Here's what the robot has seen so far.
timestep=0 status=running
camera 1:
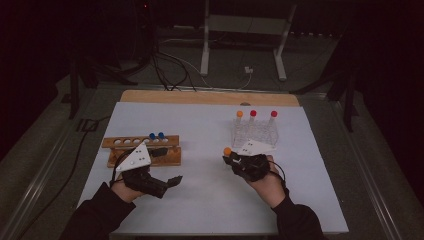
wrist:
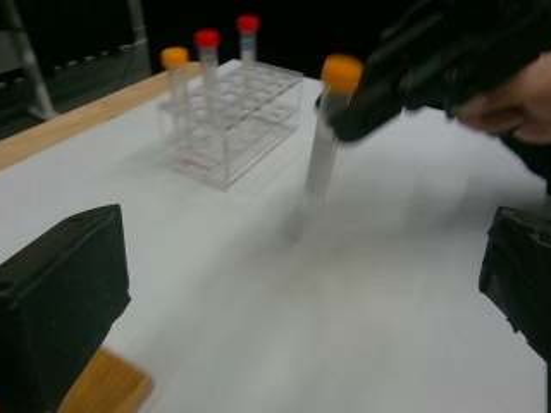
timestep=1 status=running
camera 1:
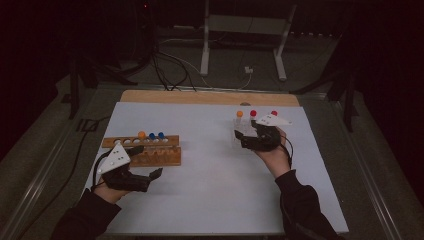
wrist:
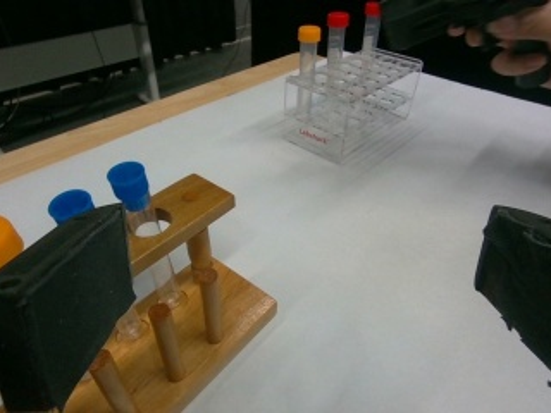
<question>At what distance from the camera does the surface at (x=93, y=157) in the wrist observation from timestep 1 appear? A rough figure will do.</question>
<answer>Close to 397 mm.</answer>
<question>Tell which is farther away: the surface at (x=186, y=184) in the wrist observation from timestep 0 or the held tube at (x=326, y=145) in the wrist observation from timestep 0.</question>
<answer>Looks like the surface at (x=186, y=184) in the wrist observation from timestep 0.</answer>
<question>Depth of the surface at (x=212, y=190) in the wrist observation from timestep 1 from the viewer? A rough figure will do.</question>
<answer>The depth is 216 mm.</answer>
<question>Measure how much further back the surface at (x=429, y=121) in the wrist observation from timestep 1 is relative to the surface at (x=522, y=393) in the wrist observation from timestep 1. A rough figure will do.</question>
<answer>The gap is 265 mm.</answer>
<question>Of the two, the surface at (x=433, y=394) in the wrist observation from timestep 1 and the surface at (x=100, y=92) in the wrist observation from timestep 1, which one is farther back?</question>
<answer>Probably the surface at (x=100, y=92) in the wrist observation from timestep 1.</answer>
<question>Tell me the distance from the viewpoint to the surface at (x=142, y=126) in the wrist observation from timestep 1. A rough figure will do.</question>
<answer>493 mm from the camera.</answer>
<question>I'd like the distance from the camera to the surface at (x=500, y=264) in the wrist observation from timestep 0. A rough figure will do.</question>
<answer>I'd say 84 mm.</answer>
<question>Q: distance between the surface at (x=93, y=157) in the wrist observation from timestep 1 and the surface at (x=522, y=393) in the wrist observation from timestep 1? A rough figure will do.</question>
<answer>About 415 mm, straight-line.</answer>
